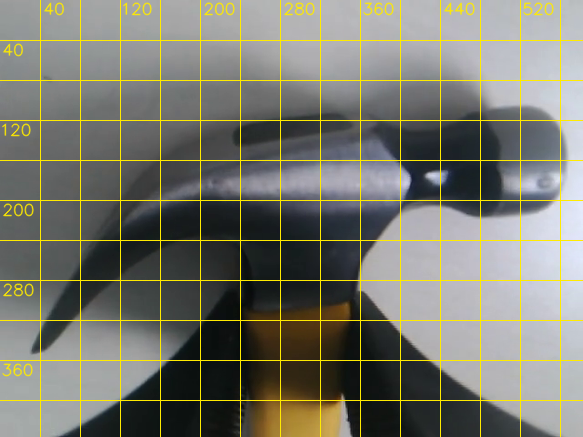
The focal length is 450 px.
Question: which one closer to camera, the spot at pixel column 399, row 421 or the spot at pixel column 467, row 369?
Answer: spot at pixel column 399, row 421

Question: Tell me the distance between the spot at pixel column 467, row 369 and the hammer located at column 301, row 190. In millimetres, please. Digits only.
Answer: 97

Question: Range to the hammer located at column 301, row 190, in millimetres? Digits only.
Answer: 76

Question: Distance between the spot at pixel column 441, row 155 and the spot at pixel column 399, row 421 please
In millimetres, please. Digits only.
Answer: 44

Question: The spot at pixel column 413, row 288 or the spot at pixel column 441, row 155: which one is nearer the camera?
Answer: spot at pixel column 441, row 155

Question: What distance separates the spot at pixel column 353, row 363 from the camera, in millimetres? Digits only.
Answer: 100

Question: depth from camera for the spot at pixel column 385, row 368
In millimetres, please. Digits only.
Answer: 80

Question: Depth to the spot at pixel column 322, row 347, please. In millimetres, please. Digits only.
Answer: 96

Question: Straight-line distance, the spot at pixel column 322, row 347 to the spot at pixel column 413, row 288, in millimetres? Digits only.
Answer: 40

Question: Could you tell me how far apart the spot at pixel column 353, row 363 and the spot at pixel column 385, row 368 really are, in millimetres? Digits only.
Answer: 21

